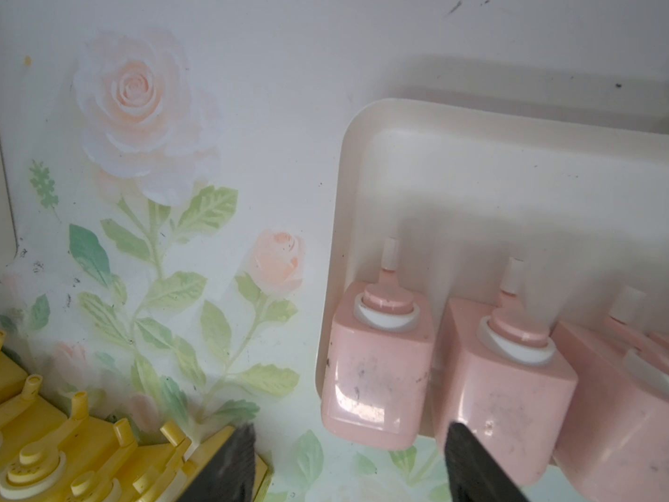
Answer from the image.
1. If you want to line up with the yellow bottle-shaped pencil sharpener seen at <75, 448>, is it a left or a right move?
left
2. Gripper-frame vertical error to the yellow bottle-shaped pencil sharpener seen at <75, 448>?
down: 0.160 m
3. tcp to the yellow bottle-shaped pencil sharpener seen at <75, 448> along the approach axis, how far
0.102 m
